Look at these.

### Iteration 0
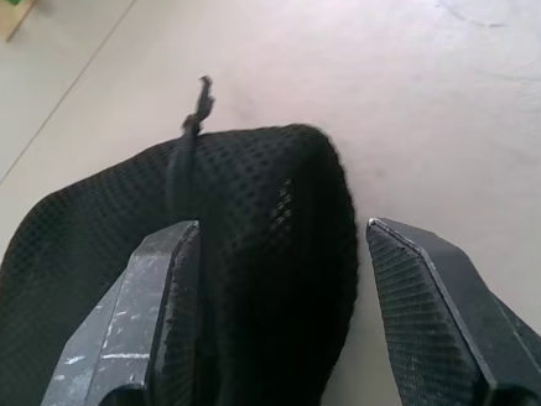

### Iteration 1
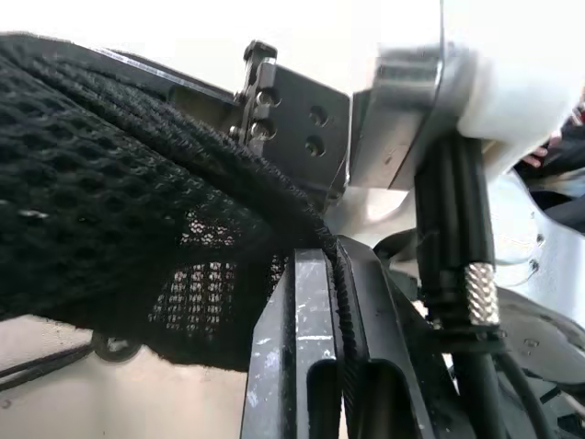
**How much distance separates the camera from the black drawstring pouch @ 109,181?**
About 77 millimetres from the camera.

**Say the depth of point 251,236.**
It's roughly 99 millimetres from the lens.

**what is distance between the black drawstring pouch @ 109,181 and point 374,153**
roughly 61 millimetres

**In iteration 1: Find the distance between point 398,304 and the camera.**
Point 398,304 sits about 73 millimetres away.

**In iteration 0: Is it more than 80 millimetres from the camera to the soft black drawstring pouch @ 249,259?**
Yes.

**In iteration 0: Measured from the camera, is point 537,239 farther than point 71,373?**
Yes.

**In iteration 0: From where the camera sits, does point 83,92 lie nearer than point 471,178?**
No.

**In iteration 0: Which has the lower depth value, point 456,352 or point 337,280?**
The closer one is point 456,352.

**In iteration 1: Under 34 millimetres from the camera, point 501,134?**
No.

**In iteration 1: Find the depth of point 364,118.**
Point 364,118 sits about 82 millimetres away.

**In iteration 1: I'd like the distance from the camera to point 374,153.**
It's roughly 89 millimetres from the lens.

